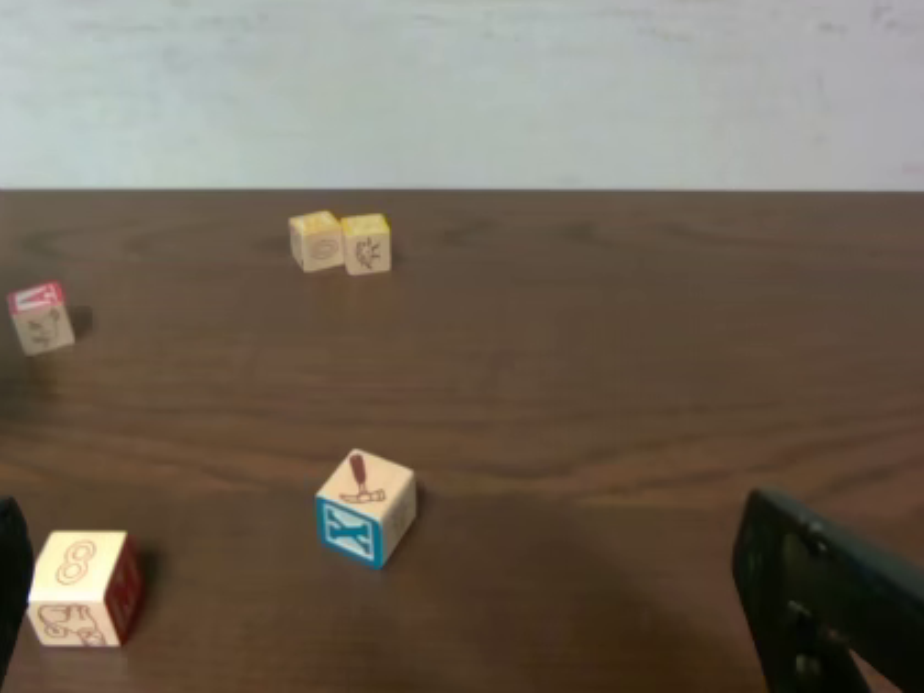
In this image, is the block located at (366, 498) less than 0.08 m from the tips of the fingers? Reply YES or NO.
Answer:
NO
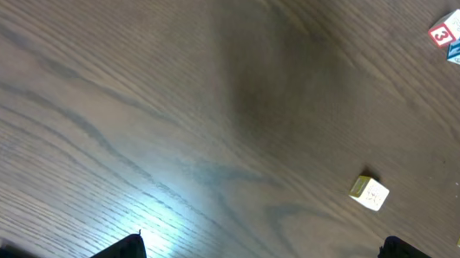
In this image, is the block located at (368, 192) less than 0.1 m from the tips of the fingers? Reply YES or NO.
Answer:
NO
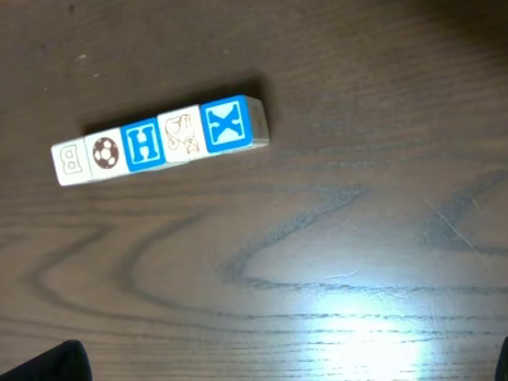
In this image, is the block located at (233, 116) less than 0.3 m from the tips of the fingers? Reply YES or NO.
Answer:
YES
